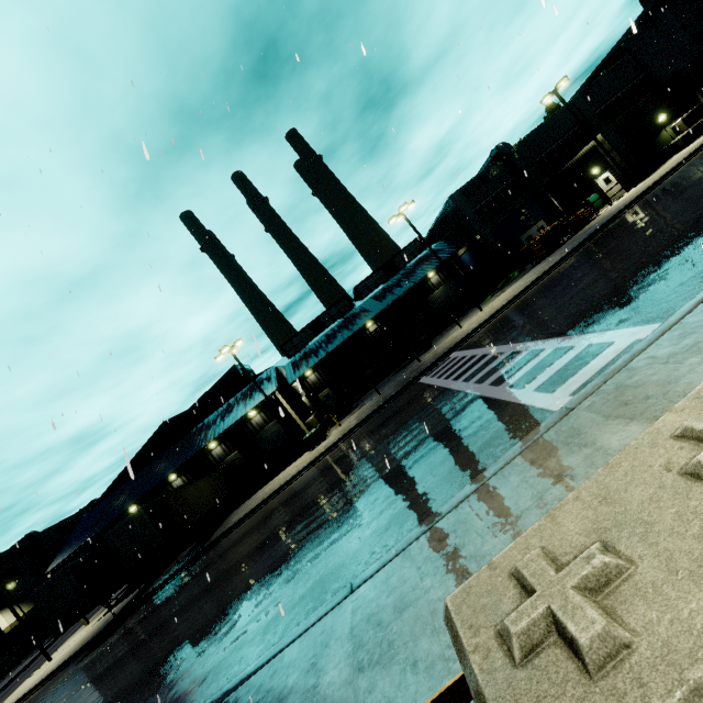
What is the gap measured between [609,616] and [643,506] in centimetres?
51

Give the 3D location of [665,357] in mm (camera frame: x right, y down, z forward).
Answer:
(5015, 97, 5621)

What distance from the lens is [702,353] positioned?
509cm

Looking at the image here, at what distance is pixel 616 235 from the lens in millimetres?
17812

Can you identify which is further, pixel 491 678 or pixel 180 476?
pixel 180 476

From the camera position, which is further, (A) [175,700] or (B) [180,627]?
(B) [180,627]

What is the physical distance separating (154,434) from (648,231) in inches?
1588

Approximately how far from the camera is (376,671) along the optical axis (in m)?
4.21

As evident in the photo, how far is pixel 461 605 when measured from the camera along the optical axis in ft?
5.45

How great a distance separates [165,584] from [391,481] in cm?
1926

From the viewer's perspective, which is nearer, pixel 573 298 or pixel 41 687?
pixel 573 298

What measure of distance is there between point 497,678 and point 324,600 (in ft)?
22.8

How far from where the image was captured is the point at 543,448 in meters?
5.79

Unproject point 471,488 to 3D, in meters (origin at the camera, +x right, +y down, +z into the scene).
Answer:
(2.12, 2.41, 6.21)

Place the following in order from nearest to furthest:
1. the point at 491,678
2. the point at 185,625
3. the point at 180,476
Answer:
the point at 491,678 < the point at 185,625 < the point at 180,476

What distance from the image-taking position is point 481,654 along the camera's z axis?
1.39 meters

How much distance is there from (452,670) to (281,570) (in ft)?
25.4

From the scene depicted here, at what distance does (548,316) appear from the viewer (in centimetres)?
1355

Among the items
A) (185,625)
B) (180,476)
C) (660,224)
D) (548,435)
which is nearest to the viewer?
(548,435)

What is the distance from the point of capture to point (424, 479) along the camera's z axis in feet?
28.3

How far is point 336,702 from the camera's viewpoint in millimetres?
4230

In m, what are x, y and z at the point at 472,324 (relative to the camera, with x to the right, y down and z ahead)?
(8.31, -1.84, 24.06)

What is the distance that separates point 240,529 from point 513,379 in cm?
1734
